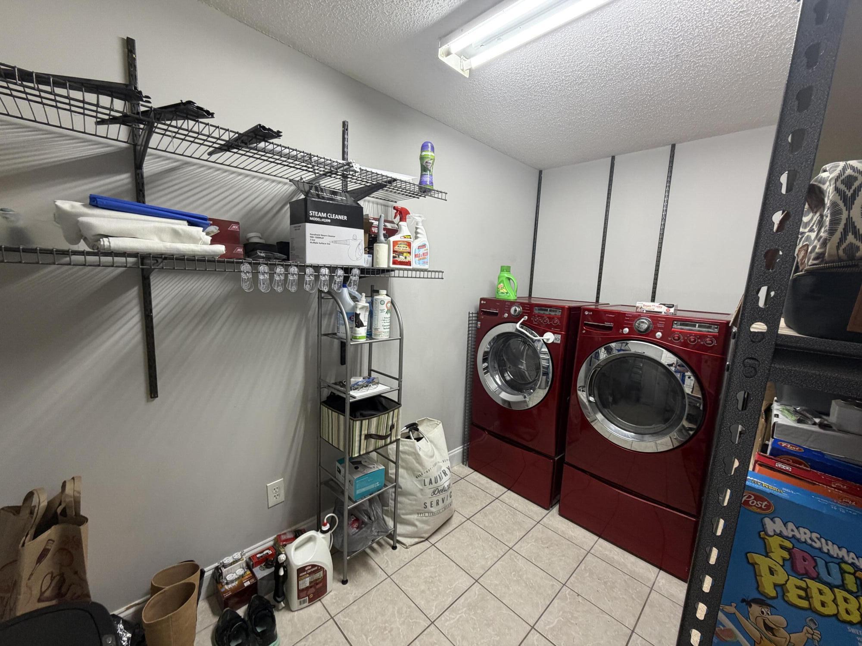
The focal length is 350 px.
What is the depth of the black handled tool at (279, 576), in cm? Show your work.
Opposite edges: (281, 550), (278, 608)
Actual size parallel to the image plane: about 25.8 cm
Apparent size = sqrt((281 - 278)^2 + (608 - 550)^2) = 58 px
Depth = focal length * actual size / apparent size = 350 * 25.8 / 58 = 155.7 cm
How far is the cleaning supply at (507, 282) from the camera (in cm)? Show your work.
Opposite edges: (507, 265), (505, 299)
Actual size parallel to the image plane: about 25.5 cm
Apparent size = sqrt((507 - 505)^2 + (299 - 265)^2) = 34 px
Depth = focal length * actual size / apparent size = 350 * 25.5 / 34 = 262.5 cm
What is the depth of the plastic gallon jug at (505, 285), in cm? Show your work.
Opposite edges: (508, 265), (505, 299)
Actual size parallel to the image plane: about 25.4 cm
Apparent size = sqrt((508 - 505)^2 + (299 - 265)^2) = 34 px
Depth = focal length * actual size / apparent size = 350 * 25.4 / 34 = 261.5 cm
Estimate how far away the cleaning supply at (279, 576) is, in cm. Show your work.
Opposite edges: (281, 550), (279, 609)
Actual size parallel to the image plane: about 25.9 cm
Apparent size = sqrt((281 - 279)^2 + (609 - 550)^2) = 59 px
Depth = focal length * actual size / apparent size = 350 * 25.9 / 59 = 153.6 cm
